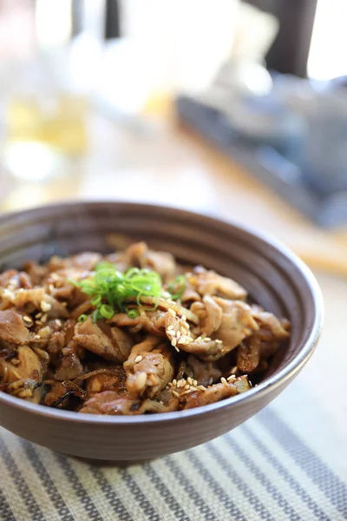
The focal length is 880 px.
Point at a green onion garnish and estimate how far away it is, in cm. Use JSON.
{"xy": [119, 289], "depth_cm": 42.7}
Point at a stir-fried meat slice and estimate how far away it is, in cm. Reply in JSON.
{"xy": [121, 405], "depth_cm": 37.9}
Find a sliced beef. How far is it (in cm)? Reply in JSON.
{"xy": [103, 340], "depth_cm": 41.2}
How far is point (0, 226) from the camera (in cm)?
47.2
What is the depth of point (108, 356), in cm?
41.4
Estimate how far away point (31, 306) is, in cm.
43.2
